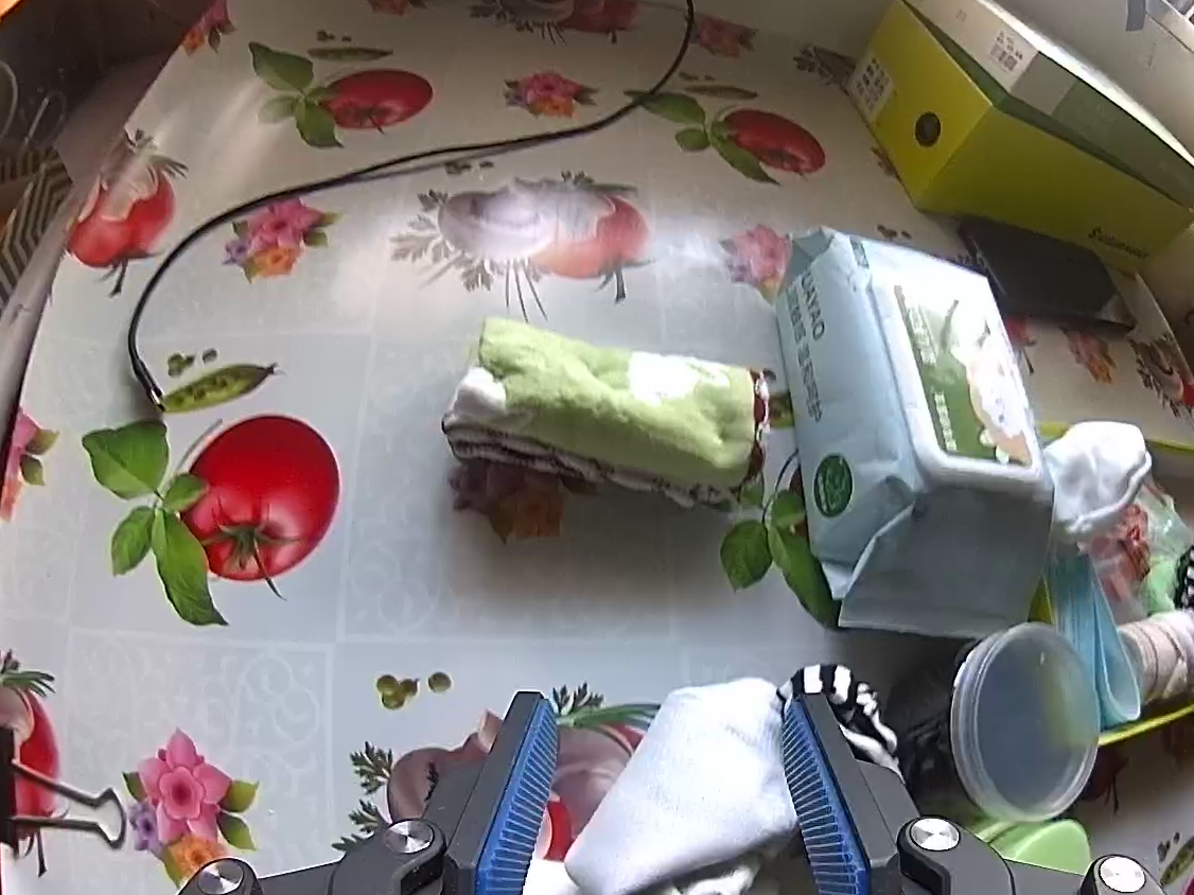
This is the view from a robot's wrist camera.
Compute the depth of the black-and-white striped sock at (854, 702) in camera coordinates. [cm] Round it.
20
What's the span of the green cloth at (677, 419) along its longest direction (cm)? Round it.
9
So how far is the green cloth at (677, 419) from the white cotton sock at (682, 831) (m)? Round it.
0.13
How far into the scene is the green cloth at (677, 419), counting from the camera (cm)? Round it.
22
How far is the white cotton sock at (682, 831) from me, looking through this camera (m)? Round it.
0.17
